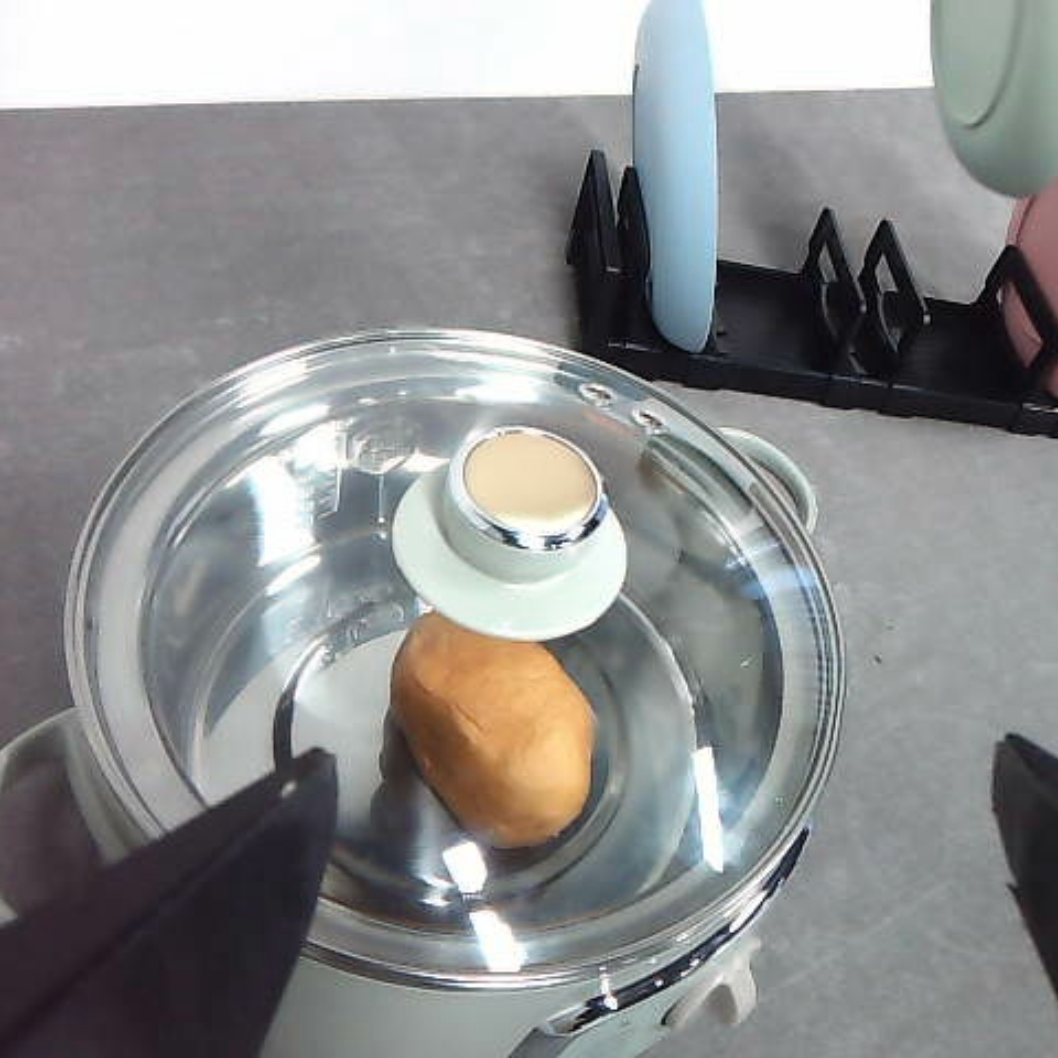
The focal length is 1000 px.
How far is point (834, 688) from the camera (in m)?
0.352
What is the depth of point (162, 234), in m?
0.589
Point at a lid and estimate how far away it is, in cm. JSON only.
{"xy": [243, 607], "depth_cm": 37.1}
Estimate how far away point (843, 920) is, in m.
0.444
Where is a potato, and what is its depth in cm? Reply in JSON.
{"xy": [492, 715], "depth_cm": 34.4}
